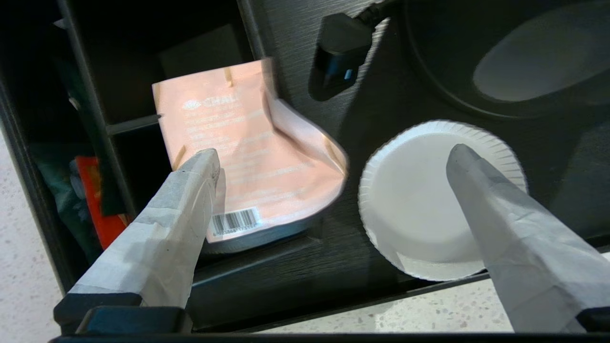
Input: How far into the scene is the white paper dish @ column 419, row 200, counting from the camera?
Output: roughly 22.1 cm
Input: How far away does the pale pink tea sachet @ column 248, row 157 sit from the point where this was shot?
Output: roughly 15.5 cm
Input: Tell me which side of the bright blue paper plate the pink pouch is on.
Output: The plate is white, not bright blue, and the pink pouch is to its left.
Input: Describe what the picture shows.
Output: Two pale-wrapped gripper fingers reach over a dark surface holding a pink pouch and a white fluted plate, with black compartments at the left and a dark round dish at the upper right.
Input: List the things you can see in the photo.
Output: Pink pouch, white plate, black tray, black connector with cable, dark round dish, red and green packets, gripper fingers
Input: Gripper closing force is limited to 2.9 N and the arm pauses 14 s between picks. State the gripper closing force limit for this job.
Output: 2.9 N
